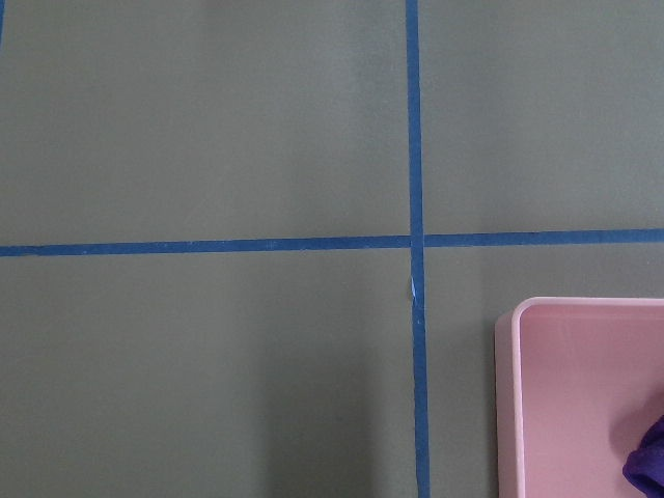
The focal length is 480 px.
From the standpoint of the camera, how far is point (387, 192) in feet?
1.304

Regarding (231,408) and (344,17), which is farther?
(344,17)

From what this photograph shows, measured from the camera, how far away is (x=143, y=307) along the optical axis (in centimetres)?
41.3

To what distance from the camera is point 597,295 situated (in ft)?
1.196

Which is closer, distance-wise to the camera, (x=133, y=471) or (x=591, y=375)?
(x=591, y=375)

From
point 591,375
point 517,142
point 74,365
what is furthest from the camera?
point 74,365

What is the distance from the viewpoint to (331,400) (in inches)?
15.02

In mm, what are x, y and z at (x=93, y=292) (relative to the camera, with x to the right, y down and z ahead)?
(-210, 39, 421)

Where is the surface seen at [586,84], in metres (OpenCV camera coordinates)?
(0.205, -0.132, 0.386)

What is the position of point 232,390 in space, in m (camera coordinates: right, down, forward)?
(-0.082, 0.117, 0.393)

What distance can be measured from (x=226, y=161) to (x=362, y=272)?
154mm

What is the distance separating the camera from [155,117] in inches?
17.14

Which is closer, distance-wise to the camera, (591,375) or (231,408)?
(591,375)

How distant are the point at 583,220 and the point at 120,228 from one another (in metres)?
0.387

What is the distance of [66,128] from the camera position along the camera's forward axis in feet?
1.466

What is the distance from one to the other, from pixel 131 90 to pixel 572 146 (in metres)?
0.387

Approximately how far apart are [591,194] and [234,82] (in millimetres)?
314

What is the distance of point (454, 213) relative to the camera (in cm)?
38.7

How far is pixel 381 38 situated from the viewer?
0.416 metres

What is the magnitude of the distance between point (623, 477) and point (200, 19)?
51.1 centimetres

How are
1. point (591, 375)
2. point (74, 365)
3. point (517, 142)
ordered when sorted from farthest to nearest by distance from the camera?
point (74, 365)
point (517, 142)
point (591, 375)

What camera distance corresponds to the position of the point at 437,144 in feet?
1.302

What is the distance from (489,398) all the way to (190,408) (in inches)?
9.43
